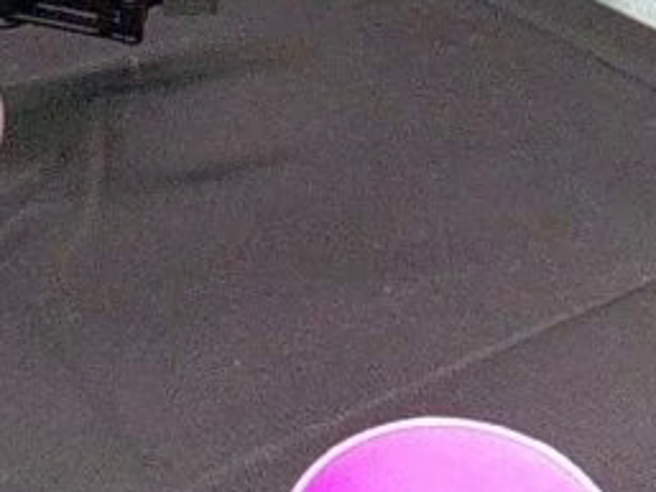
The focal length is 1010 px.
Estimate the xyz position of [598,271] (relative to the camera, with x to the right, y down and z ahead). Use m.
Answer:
(0.097, 0.009, 0.358)

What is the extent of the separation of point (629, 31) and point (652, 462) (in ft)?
1.02

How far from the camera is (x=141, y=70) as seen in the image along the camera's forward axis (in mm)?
507

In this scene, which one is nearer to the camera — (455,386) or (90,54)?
(455,386)

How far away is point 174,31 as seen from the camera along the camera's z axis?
21.36 inches

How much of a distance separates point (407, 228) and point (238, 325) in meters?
0.08

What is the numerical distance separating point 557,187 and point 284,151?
0.381 ft

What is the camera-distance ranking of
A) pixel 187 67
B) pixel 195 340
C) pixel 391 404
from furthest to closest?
pixel 187 67 → pixel 195 340 → pixel 391 404

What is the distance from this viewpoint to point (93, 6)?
322mm

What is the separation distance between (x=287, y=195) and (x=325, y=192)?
0.01 m

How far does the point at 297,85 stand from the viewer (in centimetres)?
48.7

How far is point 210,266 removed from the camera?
0.37m

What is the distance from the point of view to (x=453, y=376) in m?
0.31

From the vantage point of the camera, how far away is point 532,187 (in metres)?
0.41

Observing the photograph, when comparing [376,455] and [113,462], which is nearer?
[376,455]

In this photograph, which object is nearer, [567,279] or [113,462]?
[113,462]

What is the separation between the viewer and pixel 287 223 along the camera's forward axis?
1.279 feet

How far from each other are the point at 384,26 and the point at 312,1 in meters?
0.05

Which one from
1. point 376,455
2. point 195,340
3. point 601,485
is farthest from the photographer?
point 195,340

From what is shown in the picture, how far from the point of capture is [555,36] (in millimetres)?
527

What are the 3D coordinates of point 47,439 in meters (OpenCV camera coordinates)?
(-0.083, 0.058, 0.297)

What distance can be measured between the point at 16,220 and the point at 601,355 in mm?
227

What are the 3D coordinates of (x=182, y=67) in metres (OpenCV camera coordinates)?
(-0.071, -0.087, 0.507)
